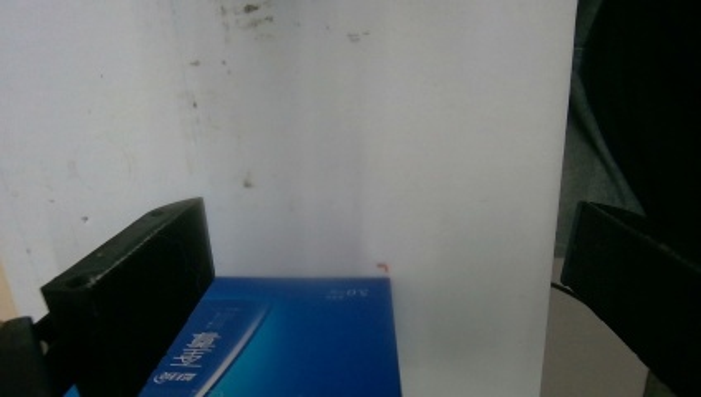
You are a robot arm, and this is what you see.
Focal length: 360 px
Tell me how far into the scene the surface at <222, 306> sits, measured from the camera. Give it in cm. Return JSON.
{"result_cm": 26.9}
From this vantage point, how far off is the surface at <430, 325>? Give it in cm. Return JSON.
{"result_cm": 32.1}
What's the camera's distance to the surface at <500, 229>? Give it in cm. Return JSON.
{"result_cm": 29.6}
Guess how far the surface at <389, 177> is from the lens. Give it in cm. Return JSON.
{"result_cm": 29.2}
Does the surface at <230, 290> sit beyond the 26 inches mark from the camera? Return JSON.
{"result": false}
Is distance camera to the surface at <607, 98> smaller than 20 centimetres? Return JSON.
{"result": false}
